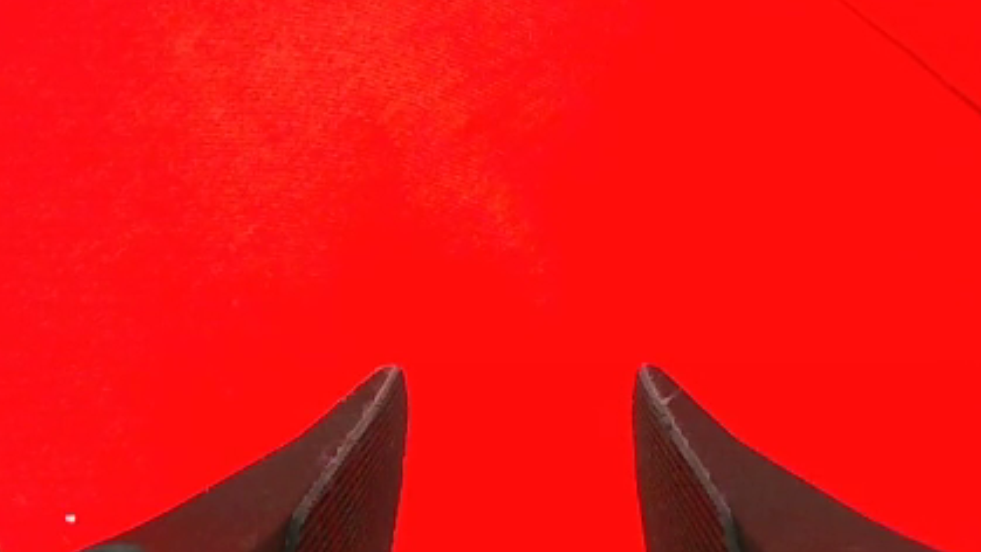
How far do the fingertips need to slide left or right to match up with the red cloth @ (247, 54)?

For the red cloth @ (247, 54): 7.1 cm to the left.

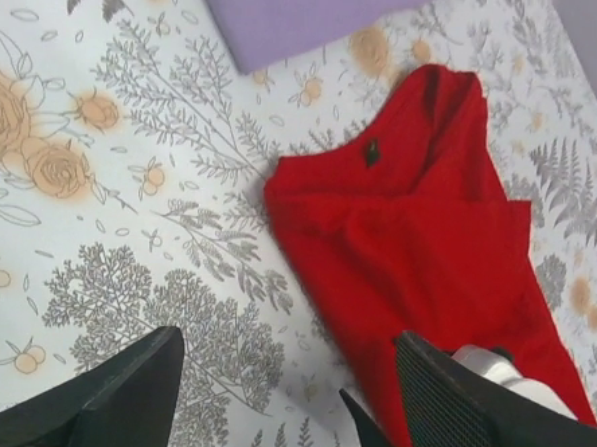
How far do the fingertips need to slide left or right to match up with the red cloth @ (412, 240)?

For the red cloth @ (412, 240): 9.1 cm to the right.

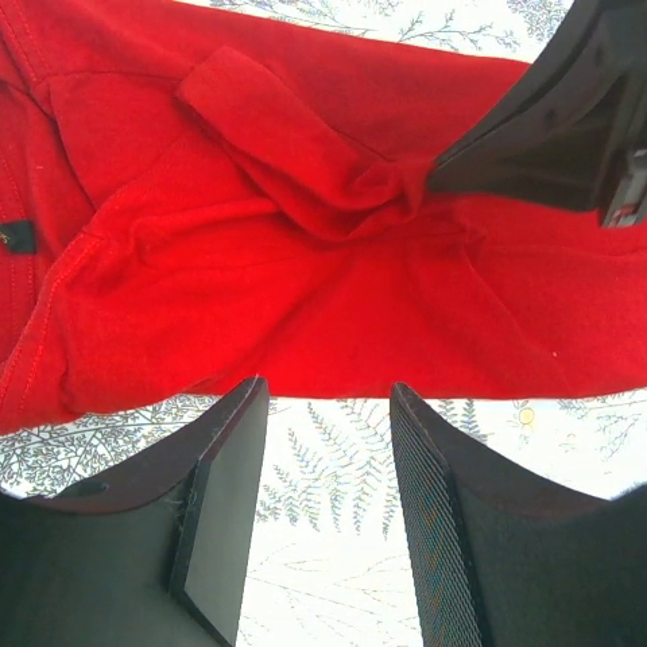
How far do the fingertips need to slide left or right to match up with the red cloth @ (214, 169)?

For the red cloth @ (214, 169): 5.8 cm to the left.

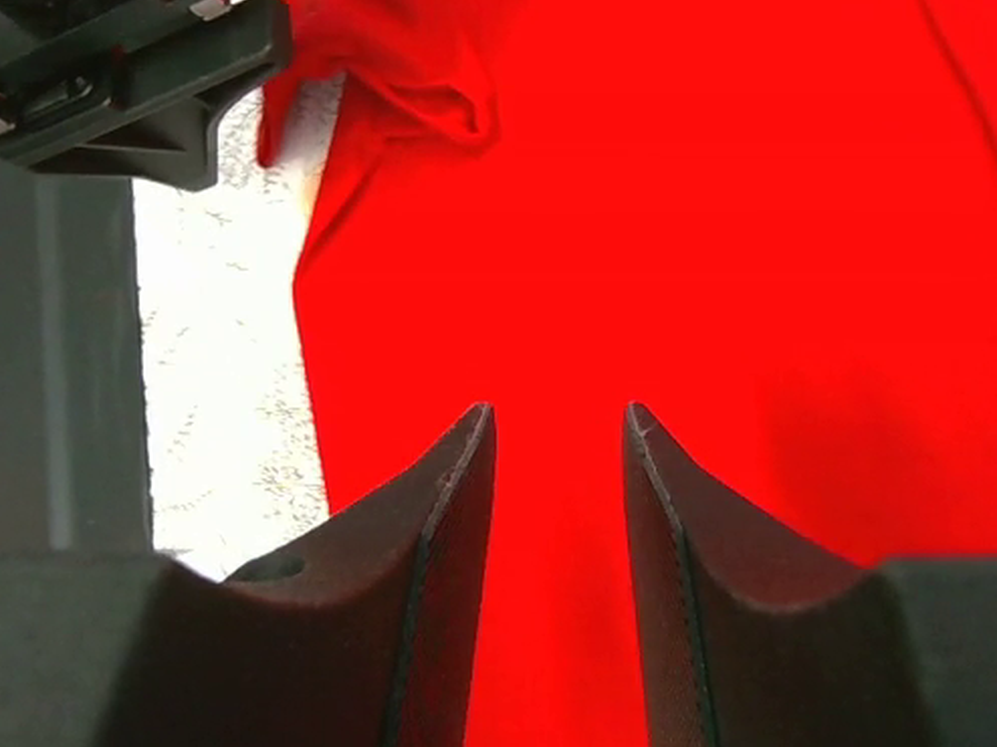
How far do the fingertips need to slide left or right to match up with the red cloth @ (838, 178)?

For the red cloth @ (838, 178): 8.8 cm to the right.

